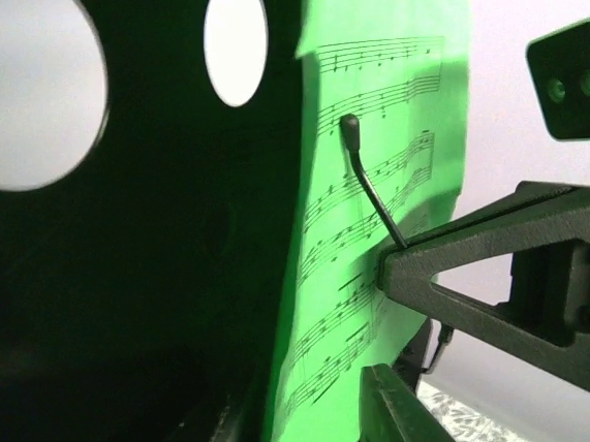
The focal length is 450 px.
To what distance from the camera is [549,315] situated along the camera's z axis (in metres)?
0.152

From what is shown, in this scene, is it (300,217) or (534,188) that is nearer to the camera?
(300,217)

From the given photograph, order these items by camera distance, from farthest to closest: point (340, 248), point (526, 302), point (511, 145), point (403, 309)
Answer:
point (511, 145) > point (403, 309) > point (526, 302) > point (340, 248)

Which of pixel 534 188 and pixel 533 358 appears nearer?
pixel 533 358

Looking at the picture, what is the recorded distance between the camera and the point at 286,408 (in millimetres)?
130

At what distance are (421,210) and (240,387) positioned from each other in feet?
0.417

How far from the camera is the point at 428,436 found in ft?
0.200

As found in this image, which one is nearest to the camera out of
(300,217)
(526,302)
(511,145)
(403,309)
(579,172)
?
(300,217)

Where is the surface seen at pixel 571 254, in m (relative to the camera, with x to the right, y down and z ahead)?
(0.090, 0.011, 0.143)

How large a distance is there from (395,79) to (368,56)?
2.0 centimetres

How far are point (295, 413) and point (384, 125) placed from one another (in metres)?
0.098

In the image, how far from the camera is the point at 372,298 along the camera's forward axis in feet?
0.548

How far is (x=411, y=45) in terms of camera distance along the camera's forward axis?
16.0cm

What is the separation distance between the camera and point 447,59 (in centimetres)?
18.6

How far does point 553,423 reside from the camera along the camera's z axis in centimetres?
69.4

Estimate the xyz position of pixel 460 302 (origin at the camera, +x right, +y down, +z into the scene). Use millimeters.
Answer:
(56, 27, 150)

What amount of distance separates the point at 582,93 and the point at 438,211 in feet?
0.237

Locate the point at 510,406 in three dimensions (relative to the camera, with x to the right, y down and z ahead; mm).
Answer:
(357, 306, 725)

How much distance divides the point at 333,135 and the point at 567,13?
0.567 m

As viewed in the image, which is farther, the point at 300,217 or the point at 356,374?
the point at 356,374

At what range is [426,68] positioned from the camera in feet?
0.564

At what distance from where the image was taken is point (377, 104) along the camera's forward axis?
5.82 inches

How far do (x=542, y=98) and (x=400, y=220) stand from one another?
75mm
